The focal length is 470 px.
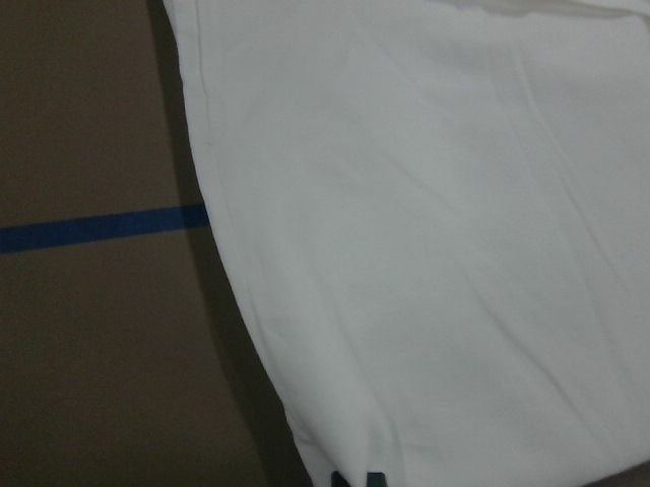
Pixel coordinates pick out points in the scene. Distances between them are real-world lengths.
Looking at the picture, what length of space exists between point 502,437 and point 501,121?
15.2cm

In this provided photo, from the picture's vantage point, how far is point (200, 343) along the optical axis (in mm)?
172

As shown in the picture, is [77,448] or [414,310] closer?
[77,448]

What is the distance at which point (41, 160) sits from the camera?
7.21 inches

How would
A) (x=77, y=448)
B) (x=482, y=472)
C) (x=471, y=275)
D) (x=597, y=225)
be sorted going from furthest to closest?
(x=597, y=225) → (x=471, y=275) → (x=482, y=472) → (x=77, y=448)

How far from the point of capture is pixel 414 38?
0.254m

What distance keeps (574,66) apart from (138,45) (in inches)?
9.41

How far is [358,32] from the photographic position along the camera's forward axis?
24.5 cm

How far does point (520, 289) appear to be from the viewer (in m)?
0.208

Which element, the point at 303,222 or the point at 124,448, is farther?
the point at 303,222

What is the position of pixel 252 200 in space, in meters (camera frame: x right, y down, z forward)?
(-0.030, -0.019, 0.194)

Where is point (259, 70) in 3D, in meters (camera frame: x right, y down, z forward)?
(-0.031, -0.082, 0.220)

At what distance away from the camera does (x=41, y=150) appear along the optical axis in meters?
0.185

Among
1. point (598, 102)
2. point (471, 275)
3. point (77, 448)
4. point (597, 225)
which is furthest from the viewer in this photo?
point (598, 102)

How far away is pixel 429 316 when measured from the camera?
7.66 inches

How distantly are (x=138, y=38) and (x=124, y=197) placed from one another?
82 mm

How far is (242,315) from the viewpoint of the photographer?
0.576 ft

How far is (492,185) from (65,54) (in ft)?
0.655

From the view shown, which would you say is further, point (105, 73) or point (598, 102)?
point (598, 102)

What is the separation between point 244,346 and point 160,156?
0.280 ft

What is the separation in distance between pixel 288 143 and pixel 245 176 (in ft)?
0.084

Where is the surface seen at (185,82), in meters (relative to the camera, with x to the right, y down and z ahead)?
(-0.062, -0.073, 0.210)

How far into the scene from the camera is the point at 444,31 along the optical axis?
262 millimetres
